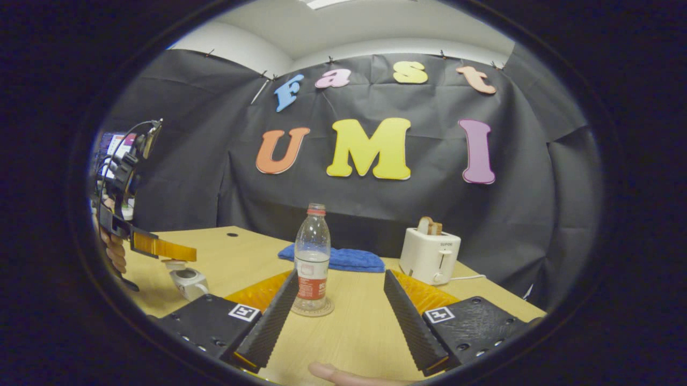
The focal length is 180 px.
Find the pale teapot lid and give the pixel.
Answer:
[174,264]

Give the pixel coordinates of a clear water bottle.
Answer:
[312,257]

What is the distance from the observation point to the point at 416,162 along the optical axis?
63.1 centimetres

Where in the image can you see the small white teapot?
(187, 281)

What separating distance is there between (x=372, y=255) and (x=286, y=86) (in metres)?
1.49

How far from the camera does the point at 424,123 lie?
0.64m

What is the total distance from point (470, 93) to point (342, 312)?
109.5 centimetres

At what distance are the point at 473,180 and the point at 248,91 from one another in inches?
73.63

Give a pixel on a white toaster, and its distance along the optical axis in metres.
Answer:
[429,254], 0.385 metres

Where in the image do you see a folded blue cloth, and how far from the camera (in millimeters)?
(349, 259), 529 millimeters

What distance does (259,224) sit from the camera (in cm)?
90.6

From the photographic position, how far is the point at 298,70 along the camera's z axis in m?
1.09

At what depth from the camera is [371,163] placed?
2.314ft

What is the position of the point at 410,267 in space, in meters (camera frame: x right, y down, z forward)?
(0.193, 0.235, 0.448)

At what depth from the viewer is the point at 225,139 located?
41.89 inches

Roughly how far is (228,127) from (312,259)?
1.43 meters

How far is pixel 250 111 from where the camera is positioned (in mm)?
1176

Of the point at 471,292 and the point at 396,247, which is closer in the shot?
the point at 471,292

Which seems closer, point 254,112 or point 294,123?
point 294,123

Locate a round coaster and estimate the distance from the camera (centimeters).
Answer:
(324, 310), 26.1 centimeters

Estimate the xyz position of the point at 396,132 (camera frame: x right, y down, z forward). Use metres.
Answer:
(0.224, -0.320, 0.677)

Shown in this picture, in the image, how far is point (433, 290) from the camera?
9.4 centimetres

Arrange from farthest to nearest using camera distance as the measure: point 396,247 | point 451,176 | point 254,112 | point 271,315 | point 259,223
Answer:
point 254,112 → point 259,223 → point 396,247 → point 451,176 → point 271,315
